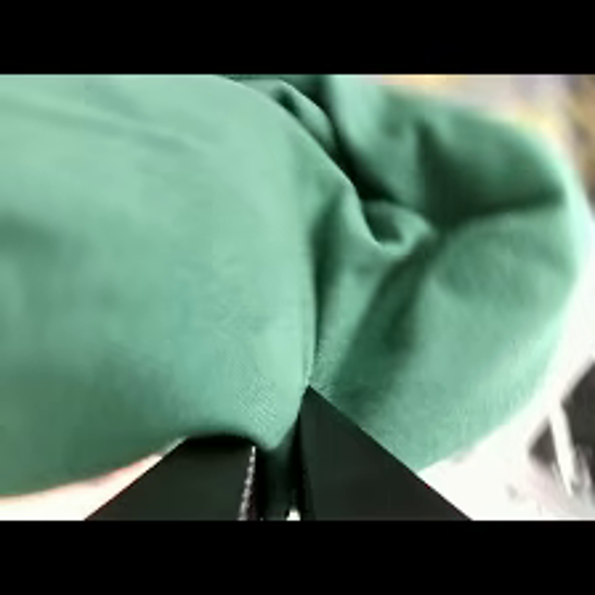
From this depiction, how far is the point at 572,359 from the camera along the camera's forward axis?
2.341ft

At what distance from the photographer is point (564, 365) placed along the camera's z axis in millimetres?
693

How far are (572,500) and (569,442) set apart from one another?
17.4cm

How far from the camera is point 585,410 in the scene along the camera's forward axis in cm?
68.8

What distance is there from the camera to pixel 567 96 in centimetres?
59.0

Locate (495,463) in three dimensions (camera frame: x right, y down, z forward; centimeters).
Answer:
(21.0, 15.0, 61.4)

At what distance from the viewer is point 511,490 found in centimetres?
58.8

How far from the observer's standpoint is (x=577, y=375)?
700 millimetres

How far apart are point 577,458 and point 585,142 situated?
1.151ft

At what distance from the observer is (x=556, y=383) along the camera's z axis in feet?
2.250

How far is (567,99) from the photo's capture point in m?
0.591

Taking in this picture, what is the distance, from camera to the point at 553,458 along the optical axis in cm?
70.4

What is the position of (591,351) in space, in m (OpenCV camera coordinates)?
(0.358, 0.050, 0.727)

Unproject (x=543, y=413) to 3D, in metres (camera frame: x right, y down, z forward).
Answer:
(0.278, 0.110, 0.666)
